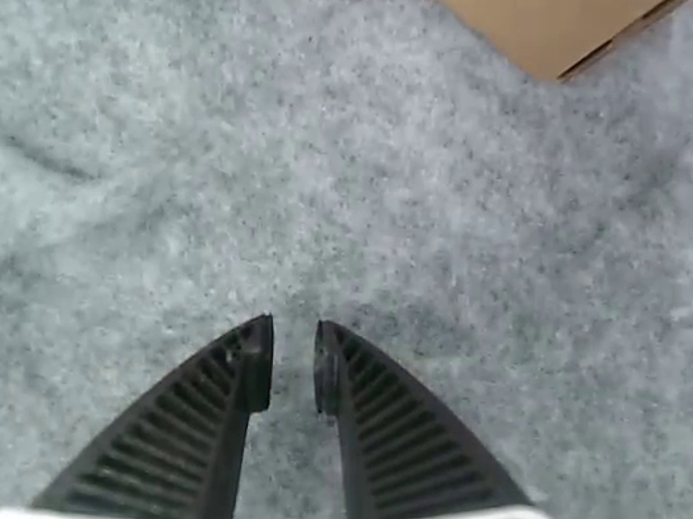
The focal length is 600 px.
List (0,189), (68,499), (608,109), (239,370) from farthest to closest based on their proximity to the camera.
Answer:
1. (608,109)
2. (0,189)
3. (239,370)
4. (68,499)

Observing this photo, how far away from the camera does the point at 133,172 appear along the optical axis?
0.145 meters

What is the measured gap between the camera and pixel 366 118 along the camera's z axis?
15.3 cm

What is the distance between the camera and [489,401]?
0.150 meters

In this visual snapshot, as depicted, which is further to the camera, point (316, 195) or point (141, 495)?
point (316, 195)

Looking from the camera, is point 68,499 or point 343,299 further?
point 343,299

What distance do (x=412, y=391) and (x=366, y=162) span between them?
0.063 m

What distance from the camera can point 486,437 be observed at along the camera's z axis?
0.149 m

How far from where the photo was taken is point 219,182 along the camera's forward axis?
0.482 feet

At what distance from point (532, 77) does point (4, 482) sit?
163 mm

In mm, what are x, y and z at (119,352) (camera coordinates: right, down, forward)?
(-54, 22, 142)

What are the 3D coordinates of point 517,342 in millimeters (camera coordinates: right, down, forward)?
(43, 21, 152)

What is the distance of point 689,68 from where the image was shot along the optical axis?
164mm

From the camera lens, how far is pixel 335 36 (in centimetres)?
15.4

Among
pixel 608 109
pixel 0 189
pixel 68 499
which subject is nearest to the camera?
pixel 68 499

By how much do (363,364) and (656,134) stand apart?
10.5 cm

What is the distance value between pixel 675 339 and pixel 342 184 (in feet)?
0.310

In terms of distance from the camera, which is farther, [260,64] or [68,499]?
[260,64]

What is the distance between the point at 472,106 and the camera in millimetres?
157

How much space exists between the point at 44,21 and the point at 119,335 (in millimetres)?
79

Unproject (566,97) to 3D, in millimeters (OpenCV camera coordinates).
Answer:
(59, -44, 160)

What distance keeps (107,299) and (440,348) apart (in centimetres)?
8.1

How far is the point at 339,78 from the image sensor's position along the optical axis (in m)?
0.153
